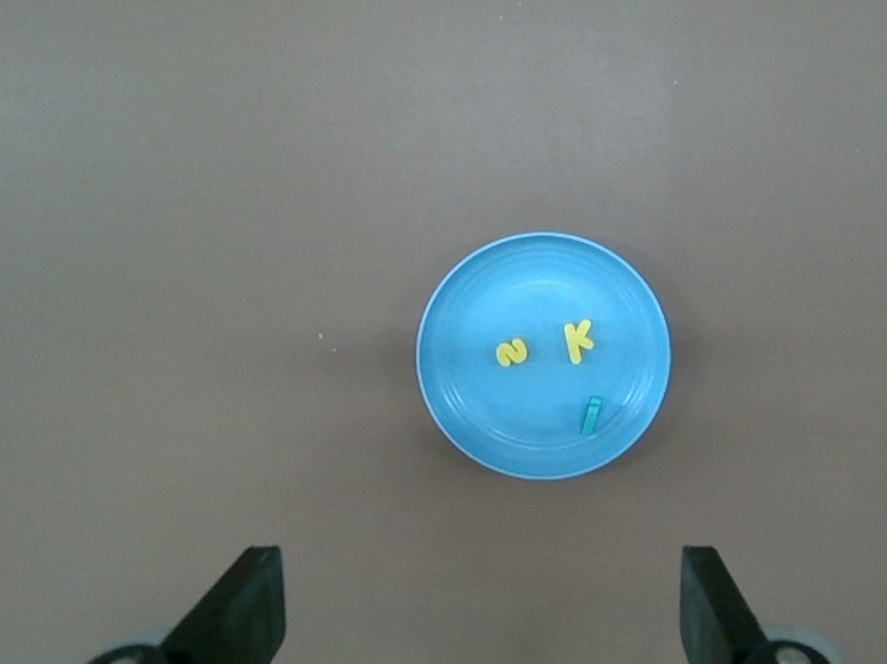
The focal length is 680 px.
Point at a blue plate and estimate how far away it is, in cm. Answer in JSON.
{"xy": [539, 406], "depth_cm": 55.4}
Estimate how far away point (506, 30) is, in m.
0.516
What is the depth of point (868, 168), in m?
0.524
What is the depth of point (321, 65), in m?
0.523
